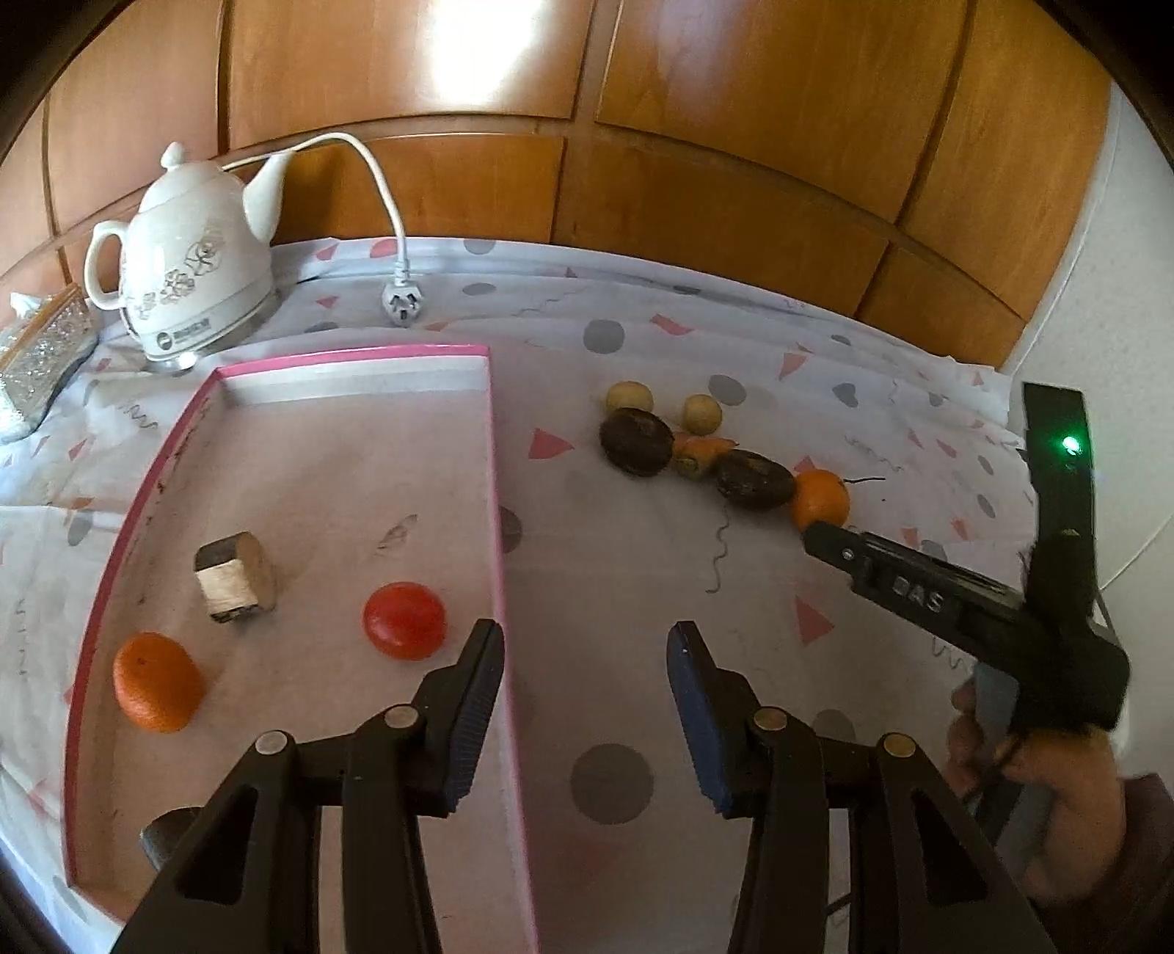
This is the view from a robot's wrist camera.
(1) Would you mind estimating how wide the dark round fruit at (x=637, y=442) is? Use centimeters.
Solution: 4.1 centimetres
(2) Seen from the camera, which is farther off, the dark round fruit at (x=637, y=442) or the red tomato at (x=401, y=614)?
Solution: the dark round fruit
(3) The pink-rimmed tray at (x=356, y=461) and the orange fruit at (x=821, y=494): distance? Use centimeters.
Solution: 25.1 centimetres
